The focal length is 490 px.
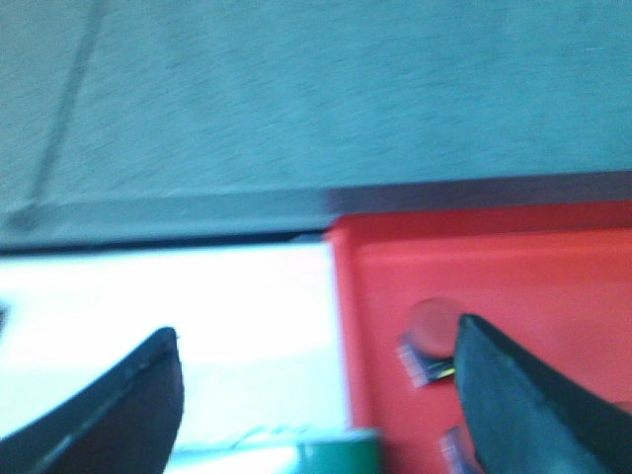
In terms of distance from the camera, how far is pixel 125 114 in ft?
1.303

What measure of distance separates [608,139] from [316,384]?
0.906ft

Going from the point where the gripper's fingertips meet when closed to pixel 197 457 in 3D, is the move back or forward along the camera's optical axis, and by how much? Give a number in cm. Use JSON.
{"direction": "forward", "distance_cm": 15.9}

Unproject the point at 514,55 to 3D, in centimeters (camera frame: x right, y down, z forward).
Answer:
(16.7, -14.1, 40.6)

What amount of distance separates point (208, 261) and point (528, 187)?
0.264m

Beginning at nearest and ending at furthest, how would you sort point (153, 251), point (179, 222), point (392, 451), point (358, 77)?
point (392, 451), point (179, 222), point (358, 77), point (153, 251)

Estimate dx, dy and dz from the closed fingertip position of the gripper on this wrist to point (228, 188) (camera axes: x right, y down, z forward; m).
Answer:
(-0.064, -0.059, 0.233)

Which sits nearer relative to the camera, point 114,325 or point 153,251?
point 114,325

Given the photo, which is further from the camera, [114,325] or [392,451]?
[114,325]

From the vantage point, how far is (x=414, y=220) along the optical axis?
0.393m

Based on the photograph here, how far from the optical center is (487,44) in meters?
0.416

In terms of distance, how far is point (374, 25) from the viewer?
0.441m

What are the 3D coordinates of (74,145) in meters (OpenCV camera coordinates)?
(-0.185, -0.062, 0.381)

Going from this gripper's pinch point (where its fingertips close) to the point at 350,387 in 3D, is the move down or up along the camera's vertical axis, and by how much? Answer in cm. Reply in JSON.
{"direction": "down", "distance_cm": 7.9}

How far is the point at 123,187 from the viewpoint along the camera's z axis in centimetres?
35.6

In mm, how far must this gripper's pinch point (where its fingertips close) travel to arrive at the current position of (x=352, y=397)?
231

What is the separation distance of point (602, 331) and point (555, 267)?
0.193 ft

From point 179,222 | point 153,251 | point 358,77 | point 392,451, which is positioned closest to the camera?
point 392,451

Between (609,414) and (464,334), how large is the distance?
3.8cm

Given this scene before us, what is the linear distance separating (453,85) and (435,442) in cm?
26.8

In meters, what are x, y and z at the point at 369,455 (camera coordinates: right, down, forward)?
(0.032, 0.128, 0.274)

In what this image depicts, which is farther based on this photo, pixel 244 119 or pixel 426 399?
pixel 244 119

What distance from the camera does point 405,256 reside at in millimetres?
415

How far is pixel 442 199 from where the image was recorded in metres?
0.359

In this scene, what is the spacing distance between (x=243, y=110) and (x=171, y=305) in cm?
17.2

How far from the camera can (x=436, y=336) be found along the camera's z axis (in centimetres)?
29.8

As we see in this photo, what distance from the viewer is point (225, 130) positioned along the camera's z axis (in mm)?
381
